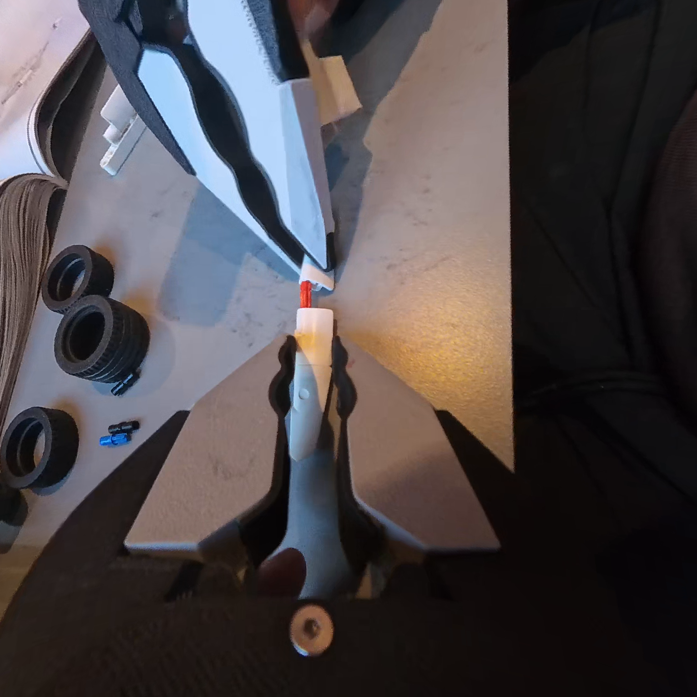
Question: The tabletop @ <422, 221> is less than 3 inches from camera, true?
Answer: Nope.

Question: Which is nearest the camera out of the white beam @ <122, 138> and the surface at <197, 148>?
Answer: The surface at <197, 148>.

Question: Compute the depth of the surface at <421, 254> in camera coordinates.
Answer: About 16 centimeters.

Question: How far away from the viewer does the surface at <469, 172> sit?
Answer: About 16 centimeters.

